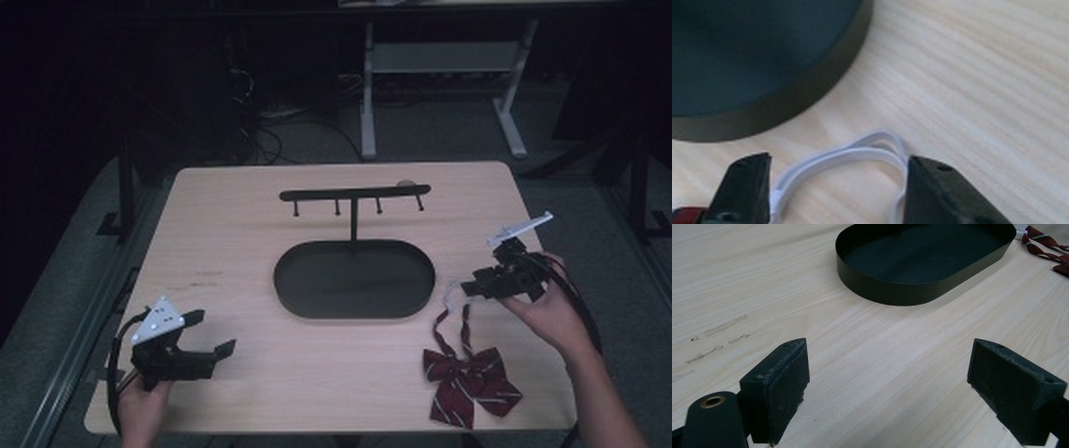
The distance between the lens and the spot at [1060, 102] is 19 centimetres.
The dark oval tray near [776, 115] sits 17 centimetres from the camera.
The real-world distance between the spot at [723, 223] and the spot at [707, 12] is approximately 16 centimetres.
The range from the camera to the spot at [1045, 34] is 20 centimetres.
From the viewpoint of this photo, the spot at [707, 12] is 20 centimetres away.
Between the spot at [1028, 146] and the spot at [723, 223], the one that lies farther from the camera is the spot at [1028, 146].
